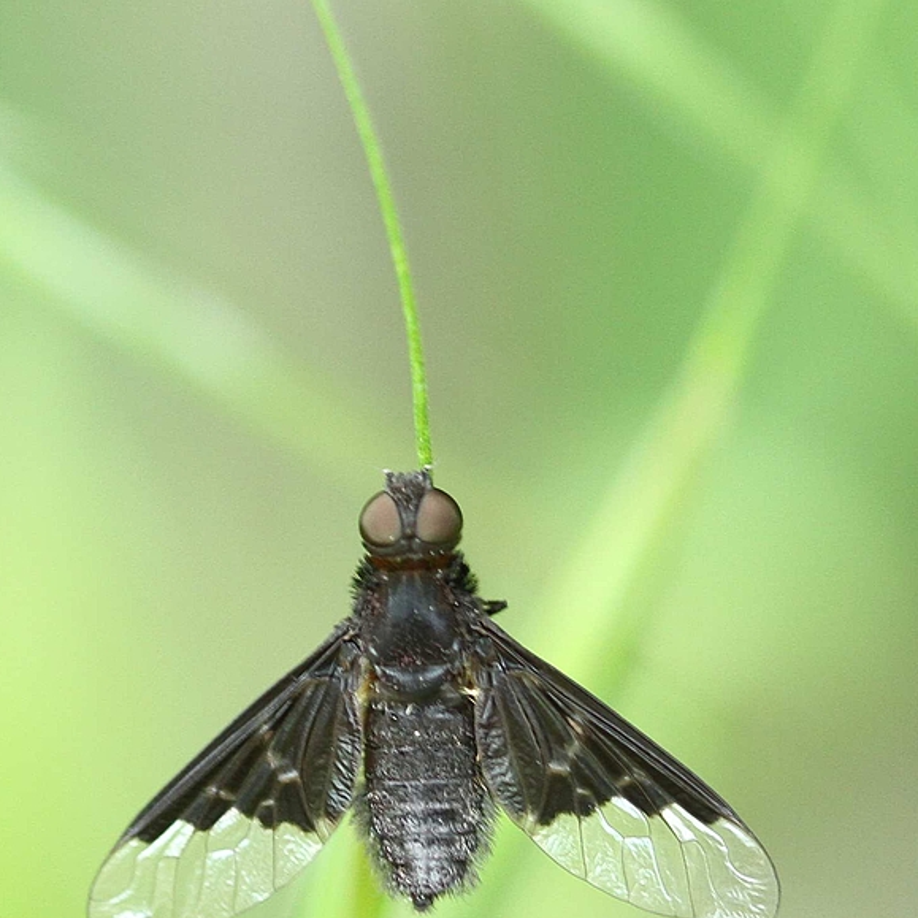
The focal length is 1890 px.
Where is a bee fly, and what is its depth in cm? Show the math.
Location: (427, 766)
Edges: (132, 823), (726, 804)
Size in pixels = sqrt((726 - 132)^2 + (823 - 804)^2) = 594 px
Actual size: about 1.4 cm
Distance = focal length * actual size / size in pixels = 1890 * 1.4 / 594 = 4.5 cm
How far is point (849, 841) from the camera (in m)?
0.057
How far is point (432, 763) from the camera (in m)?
0.043
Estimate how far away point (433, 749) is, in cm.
4.4
